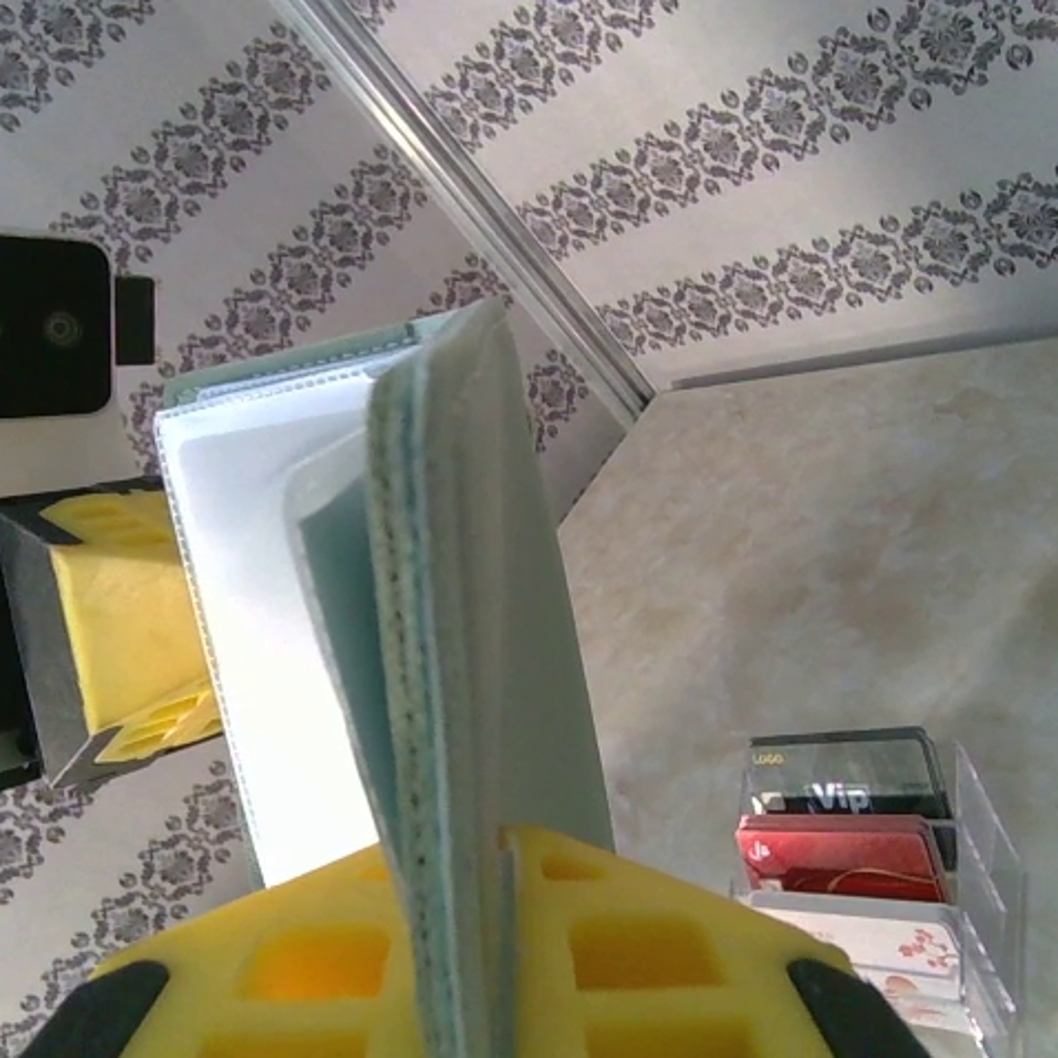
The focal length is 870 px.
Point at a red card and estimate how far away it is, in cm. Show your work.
Position in the image: (846, 853)
Endpoints: (742, 858), (939, 858)
Apparent size = 939 - 742 = 197 px
Real size ≈ 8.7 cm
Depth = focal length · real size / apparent size = 870 · 8.7 / 197 = 38.4 cm
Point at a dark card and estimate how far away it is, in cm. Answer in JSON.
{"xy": [839, 780], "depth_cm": 38.8}
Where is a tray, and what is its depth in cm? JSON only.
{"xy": [990, 886], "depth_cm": 34.6}
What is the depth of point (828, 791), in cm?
39.2
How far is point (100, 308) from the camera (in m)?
0.209
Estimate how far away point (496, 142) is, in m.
0.808
